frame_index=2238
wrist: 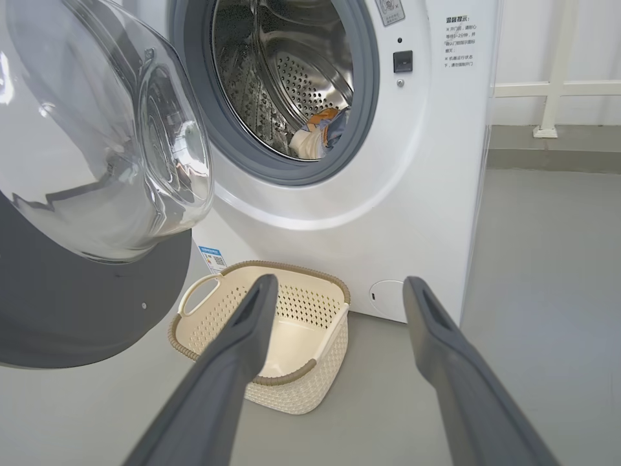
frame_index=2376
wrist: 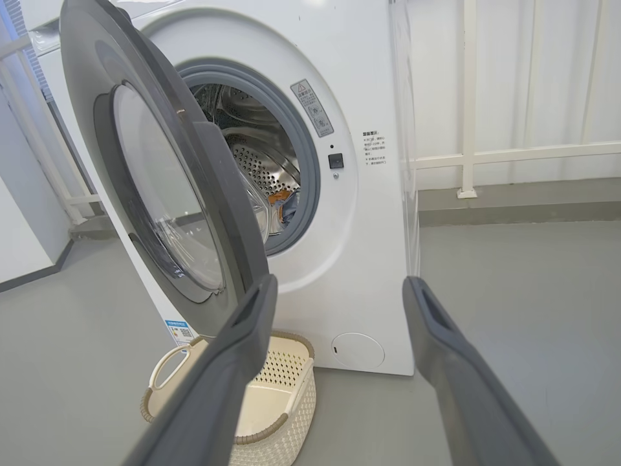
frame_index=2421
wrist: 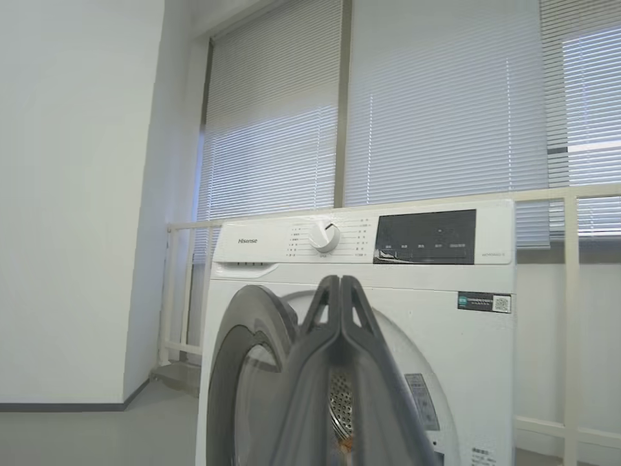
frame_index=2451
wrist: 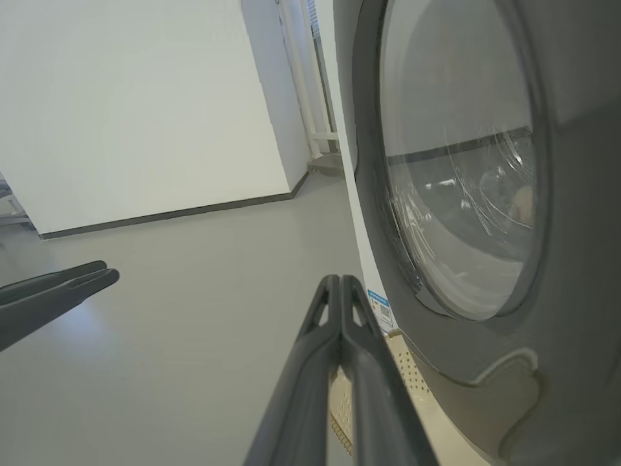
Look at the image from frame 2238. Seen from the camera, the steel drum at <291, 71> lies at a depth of 67 centimetres.
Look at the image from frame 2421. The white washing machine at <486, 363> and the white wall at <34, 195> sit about 183 centimetres from each other.
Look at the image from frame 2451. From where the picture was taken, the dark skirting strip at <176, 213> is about 186 centimetres away.
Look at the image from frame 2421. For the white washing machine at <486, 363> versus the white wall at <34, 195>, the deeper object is the white wall.
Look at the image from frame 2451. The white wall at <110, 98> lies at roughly 158 centimetres from the camera.
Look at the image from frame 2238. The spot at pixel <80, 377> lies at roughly 65 centimetres from the camera.
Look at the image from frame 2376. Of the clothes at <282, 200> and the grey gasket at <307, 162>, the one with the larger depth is the clothes.
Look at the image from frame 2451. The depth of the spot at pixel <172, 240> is 154 centimetres.
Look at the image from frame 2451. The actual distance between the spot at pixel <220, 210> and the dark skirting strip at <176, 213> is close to 26 centimetres.
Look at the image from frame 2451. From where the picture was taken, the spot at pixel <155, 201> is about 182 centimetres away.
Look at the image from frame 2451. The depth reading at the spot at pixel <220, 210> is 182 centimetres.
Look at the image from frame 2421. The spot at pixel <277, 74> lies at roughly 167 centimetres from the camera.
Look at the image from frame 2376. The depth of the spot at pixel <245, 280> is 28 centimetres.
